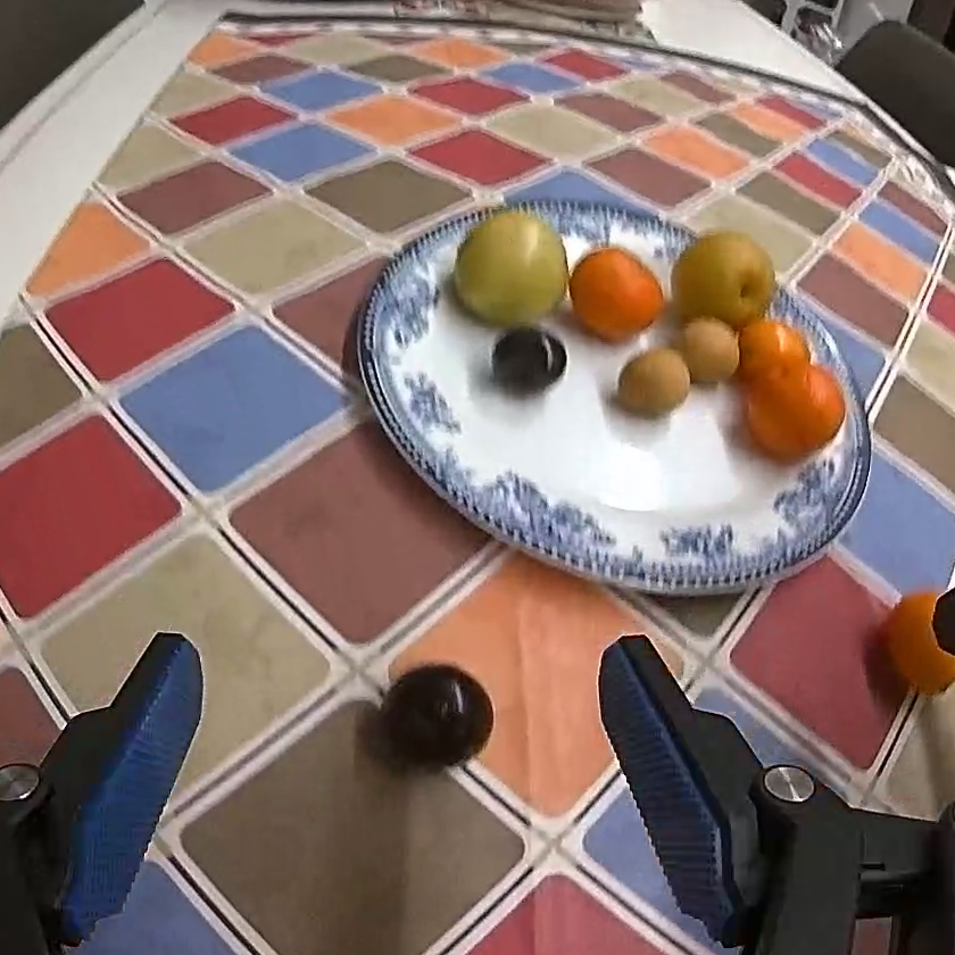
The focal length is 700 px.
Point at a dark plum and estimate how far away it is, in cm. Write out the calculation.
Position in the image: (438, 714)
Edge pixels: (379, 716), (493, 716)
Size in pixels = 493 - 379 = 114 px
Real size ~ 3.0 cm
Distance = focal length * real size / size in pixels = 700 * 3.0 / 114 = 18.4 cm
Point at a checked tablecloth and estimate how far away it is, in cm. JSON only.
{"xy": [205, 399], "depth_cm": 26.1}
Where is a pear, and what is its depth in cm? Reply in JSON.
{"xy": [722, 280], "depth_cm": 26.7}
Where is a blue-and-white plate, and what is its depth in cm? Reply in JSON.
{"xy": [591, 536], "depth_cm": 21.6}
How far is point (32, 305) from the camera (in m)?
0.294
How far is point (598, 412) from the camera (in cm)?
26.1
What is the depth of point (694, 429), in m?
0.259
